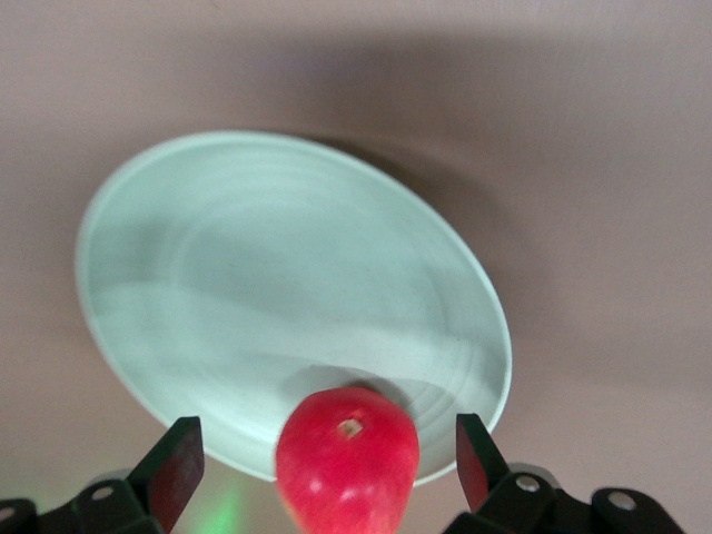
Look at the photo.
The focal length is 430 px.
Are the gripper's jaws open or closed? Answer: They are open.
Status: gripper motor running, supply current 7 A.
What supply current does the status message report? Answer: 7 A
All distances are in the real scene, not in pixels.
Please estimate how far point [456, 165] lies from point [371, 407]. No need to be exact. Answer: 0.12 metres
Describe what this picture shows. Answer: A shiny red fruit that looks like an apple sits between two black gripper fingers, in front of a pale green plate on a pinkish-beige surface.
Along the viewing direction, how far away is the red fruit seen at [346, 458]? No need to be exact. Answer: 0.19 metres
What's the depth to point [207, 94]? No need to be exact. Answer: 0.19 metres
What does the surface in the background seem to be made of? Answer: It's hard to tell for sure, but it looks like a smooth, matte, pinkish-beige material.
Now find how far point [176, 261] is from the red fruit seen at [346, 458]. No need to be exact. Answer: 0.14 metres
